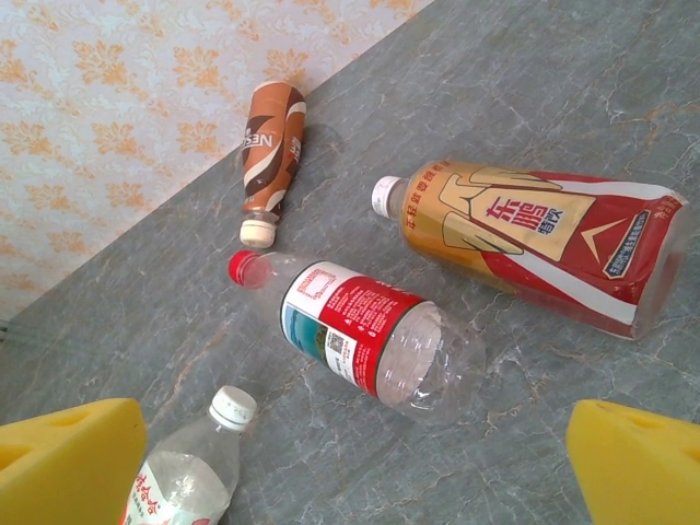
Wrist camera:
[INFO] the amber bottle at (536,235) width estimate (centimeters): 6.8
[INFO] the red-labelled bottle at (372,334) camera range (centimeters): 24.3
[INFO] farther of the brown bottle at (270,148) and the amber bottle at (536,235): brown bottle
